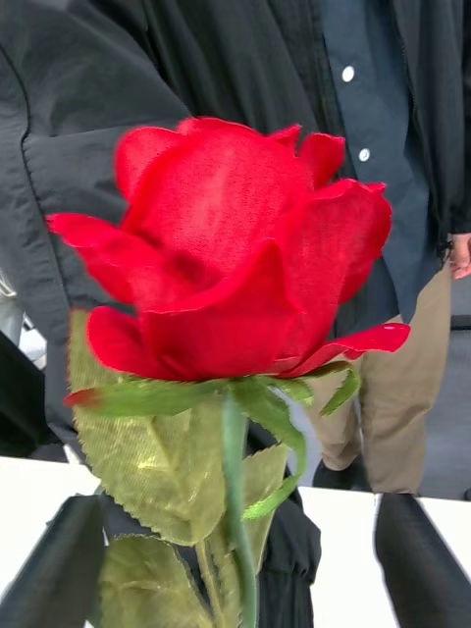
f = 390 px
> Compute the depth of pixel <429, 475> in camera coordinates.
[A] 643 millimetres [B] 380 millimetres [C] 1844 millimetres [D] 1089 millimetres
D
> Distance from camera: which is greater, pixel <444, 306> or pixel <432, 426>?
[A] pixel <432, 426> [B] pixel <444, 306>
A
> Could you check which is nearer to the camera, pixel <444, 387> or pixel <22, 490>?
[A] pixel <22, 490> [B] pixel <444, 387>
A
> Please determine how far apart pixel <444, 387> and pixel <433, 355> are.
[A] 691 millimetres [B] 2247 millimetres [C] 4052 millimetres [D] 1247 millimetres
A
> Compute the depth of pixel <380, 588> in camera coordinates.
[A] 194 millimetres [B] 401 millimetres
B
> Taking depth into account, what's the distance between pixel <432, 426> and pixel <380, 588>?
[A] 226 millimetres [B] 360 millimetres [C] 910 millimetres [D] 572 millimetres
C
> Based on this photo, what's the distance between pixel <429, 475> and pixel <22, 490>?
[A] 666 millimetres [B] 429 millimetres [C] 1602 millimetres [D] 1033 millimetres
D
